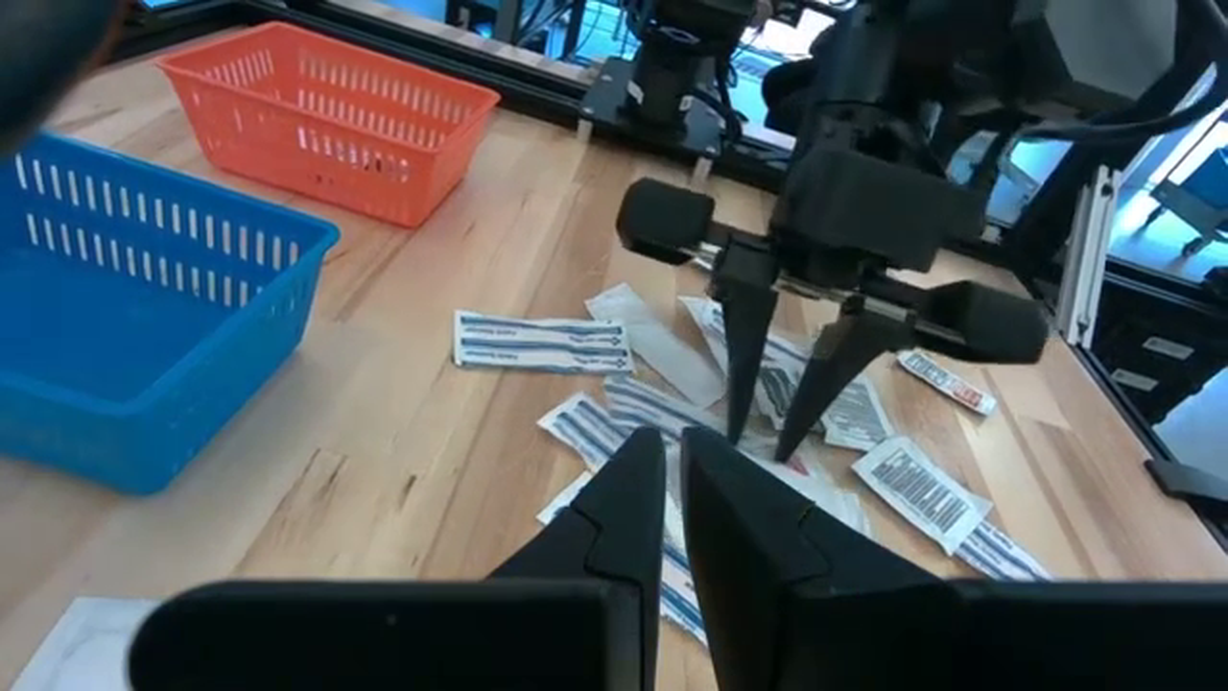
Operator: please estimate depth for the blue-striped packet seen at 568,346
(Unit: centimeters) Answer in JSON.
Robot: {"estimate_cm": 32.0}
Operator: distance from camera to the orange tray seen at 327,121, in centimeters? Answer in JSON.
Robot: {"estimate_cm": 32.2}
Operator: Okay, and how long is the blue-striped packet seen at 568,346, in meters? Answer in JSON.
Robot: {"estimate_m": 0.091}
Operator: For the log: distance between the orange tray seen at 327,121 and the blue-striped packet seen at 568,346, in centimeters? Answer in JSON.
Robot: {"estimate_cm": 17.3}
